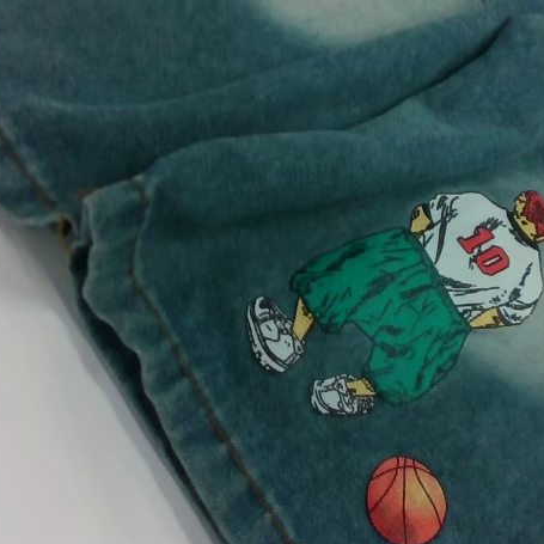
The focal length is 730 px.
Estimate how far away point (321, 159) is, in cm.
24.3
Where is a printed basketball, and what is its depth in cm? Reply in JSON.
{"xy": [405, 503], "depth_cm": 22.3}
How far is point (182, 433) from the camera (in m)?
0.202
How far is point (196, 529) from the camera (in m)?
0.197
